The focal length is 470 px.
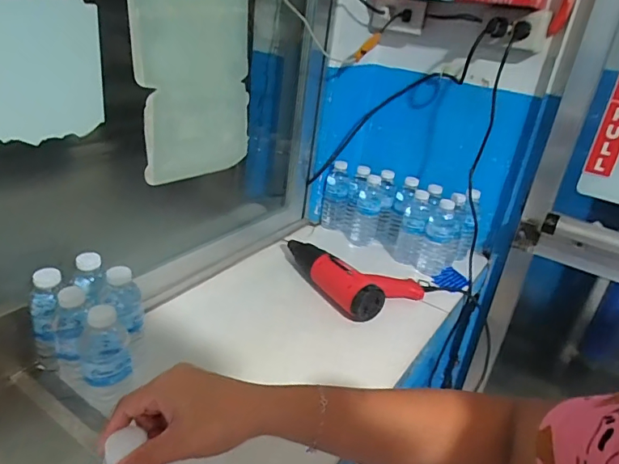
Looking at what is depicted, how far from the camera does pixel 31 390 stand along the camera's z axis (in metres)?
0.598

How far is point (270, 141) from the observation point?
1222 mm

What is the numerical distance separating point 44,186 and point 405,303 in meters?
0.727

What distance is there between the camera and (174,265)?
2.971ft

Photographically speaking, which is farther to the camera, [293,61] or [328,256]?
[293,61]

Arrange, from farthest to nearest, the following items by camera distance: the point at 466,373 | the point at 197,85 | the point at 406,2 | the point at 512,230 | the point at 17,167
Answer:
the point at 466,373 > the point at 512,230 > the point at 406,2 > the point at 17,167 > the point at 197,85

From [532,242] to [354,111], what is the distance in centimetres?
54.4

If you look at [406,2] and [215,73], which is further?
[406,2]

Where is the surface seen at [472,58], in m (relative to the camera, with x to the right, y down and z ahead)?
(0.336, -0.359, 0.965)

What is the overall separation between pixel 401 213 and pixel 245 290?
42.4cm

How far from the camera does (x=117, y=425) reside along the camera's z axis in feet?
1.212

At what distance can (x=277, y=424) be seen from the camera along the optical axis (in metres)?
0.364

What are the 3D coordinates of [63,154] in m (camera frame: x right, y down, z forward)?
(-0.452, -0.142, 0.857)

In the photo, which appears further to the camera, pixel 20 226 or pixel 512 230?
pixel 512 230

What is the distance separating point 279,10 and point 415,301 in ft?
2.411

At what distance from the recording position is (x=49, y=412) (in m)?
0.577

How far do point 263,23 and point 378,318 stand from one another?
75.3 centimetres

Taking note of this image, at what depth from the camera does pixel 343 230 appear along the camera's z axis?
1.166 meters

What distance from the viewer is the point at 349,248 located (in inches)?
44.80

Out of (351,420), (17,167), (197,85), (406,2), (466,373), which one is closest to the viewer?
(351,420)

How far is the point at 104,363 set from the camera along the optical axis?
0.566 metres

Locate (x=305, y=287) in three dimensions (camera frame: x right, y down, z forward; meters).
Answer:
(-0.008, 0.113, 0.950)

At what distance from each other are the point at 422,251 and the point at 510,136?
1.021 ft
